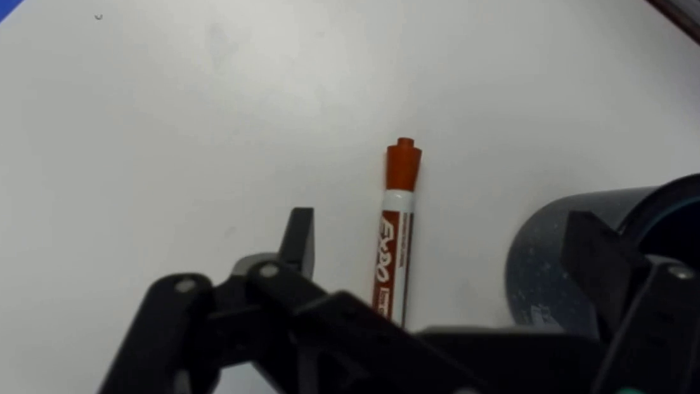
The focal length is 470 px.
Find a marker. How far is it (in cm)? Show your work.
Position in the image: (404, 155)
Endpoints: (379, 229), (410, 232)
Apparent size = √((410 - 379)² + (232 - 229)²) = 31 px
Real size ≈ 1.7 cm
Depth = focal length · real size / apparent size = 470 · 1.7 / 31 = 25.8 cm
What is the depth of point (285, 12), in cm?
26.1
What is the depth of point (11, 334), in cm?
23.0
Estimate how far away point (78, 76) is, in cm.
24.5
